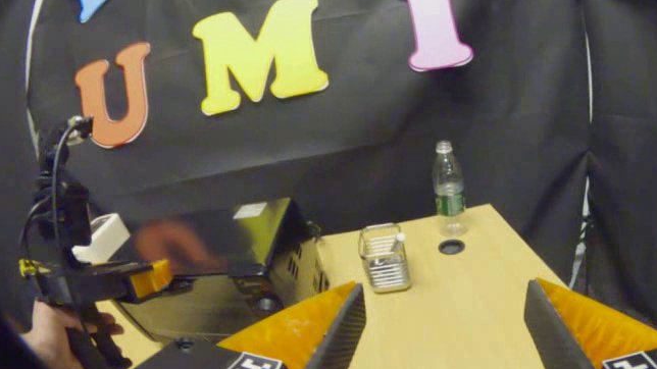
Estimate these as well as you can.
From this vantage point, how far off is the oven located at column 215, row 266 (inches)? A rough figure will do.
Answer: 16
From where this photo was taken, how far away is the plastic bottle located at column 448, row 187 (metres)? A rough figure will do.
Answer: 0.63
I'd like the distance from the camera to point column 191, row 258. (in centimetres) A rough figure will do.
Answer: 43
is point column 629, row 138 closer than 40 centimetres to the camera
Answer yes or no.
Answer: no
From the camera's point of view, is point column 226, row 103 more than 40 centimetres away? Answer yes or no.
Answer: yes
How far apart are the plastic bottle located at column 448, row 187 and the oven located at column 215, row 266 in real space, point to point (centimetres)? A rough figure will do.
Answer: 47
